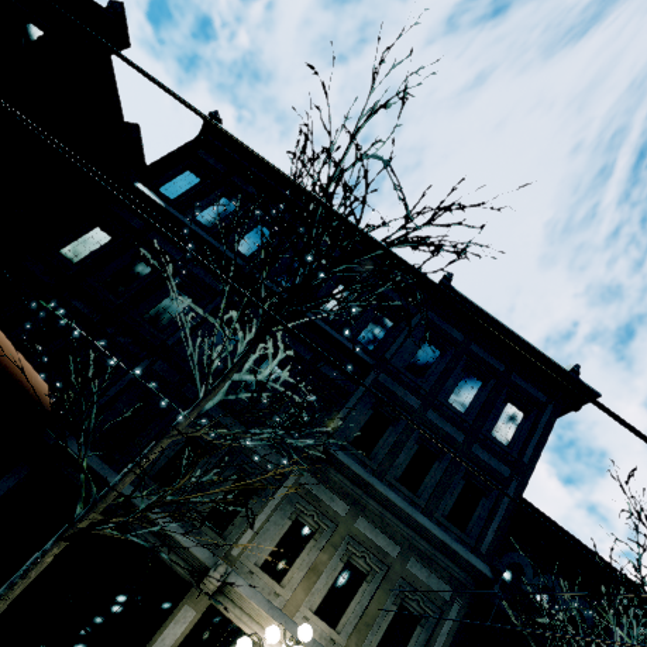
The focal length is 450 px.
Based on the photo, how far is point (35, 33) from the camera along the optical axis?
17606 millimetres

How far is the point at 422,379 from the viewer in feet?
44.4

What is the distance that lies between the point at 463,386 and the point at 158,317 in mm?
9325

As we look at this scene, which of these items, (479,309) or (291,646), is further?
(479,309)

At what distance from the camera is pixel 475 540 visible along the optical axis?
11.4m

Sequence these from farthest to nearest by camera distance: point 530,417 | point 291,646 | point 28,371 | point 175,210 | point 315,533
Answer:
point 175,210, point 530,417, point 315,533, point 28,371, point 291,646

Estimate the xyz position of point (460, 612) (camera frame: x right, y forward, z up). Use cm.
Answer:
(331, 1024, -701)

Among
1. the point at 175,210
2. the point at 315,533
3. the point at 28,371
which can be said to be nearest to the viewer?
the point at 28,371

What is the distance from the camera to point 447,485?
38.7ft

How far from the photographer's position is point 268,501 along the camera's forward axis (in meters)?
10.8

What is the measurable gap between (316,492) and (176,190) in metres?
10.9

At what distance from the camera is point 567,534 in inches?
464

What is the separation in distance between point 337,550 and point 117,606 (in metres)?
4.91

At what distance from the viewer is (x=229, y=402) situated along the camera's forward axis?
40.6ft

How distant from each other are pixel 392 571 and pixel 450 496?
2618mm

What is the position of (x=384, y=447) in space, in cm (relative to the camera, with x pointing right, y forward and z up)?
(170, 1223, -348)

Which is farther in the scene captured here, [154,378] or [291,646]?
[154,378]

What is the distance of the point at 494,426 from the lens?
1320 centimetres

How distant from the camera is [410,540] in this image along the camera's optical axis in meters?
10.9

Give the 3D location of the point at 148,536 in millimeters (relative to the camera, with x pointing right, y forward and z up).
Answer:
(-3956, 10130, -4871)

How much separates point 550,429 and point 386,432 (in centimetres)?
538

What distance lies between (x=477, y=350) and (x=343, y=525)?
7081mm

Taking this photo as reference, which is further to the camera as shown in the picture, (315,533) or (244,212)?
(244,212)
